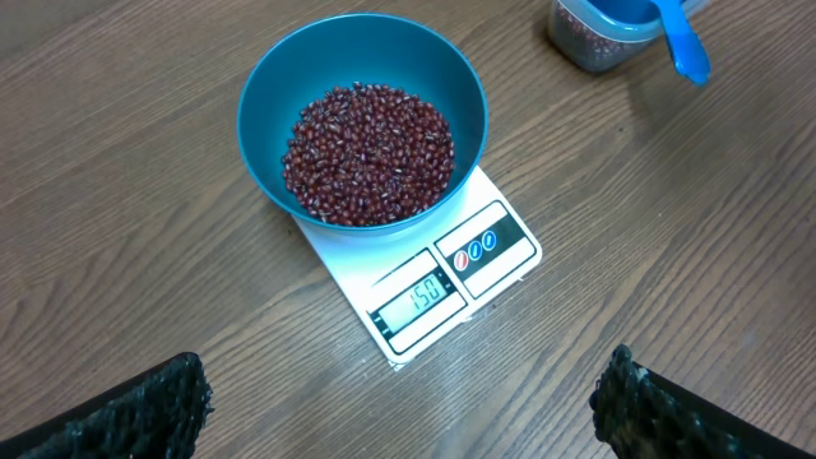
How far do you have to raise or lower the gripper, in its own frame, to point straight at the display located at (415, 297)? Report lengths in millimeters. down by 115 mm
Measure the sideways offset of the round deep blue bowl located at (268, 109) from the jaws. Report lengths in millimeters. left by 103 mm
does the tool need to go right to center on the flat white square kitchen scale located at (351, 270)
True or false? false
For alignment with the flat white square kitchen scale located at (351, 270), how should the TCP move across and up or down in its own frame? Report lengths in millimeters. left by 45 mm, down by 97 mm
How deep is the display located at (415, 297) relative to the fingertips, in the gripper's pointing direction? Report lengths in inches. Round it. 8 in
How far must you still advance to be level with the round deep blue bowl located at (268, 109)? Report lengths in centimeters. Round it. 24 cm
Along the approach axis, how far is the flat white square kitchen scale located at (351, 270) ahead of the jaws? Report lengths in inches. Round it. 8 in
